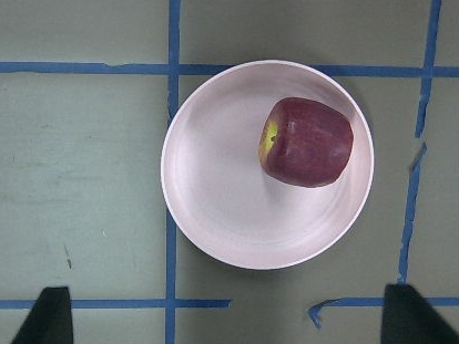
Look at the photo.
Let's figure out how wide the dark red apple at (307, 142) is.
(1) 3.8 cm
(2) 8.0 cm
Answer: 2
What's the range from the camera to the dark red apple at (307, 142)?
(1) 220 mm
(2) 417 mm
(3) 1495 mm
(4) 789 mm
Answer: 2
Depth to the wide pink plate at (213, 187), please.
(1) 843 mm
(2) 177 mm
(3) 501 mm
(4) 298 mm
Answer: 3
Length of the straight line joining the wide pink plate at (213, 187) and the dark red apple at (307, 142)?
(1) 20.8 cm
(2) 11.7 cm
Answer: 2
